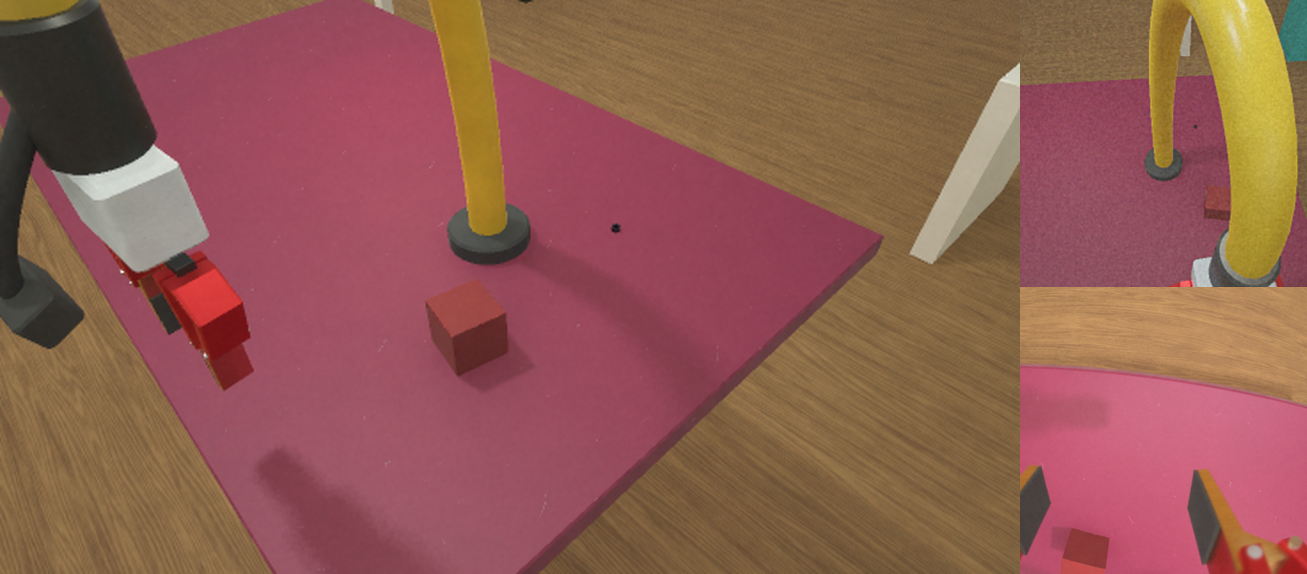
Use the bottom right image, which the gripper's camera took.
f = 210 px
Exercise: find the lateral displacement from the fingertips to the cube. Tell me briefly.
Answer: Best guess: 5.7 cm left.
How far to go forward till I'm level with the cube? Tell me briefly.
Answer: 7.3 cm in the pointing direction.
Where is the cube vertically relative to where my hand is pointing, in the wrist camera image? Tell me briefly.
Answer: A correction of 16.0 cm down.
